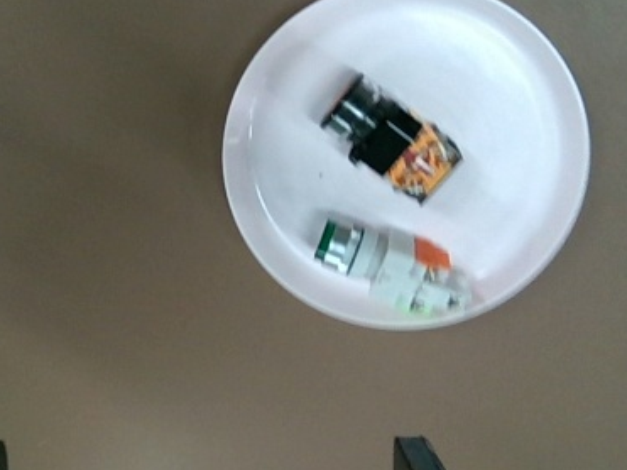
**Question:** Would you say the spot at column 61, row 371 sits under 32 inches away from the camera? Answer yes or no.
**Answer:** Yes.

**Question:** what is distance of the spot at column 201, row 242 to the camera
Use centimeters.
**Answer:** 38.9 centimeters.

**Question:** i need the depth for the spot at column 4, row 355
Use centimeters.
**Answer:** 43.4 centimeters.

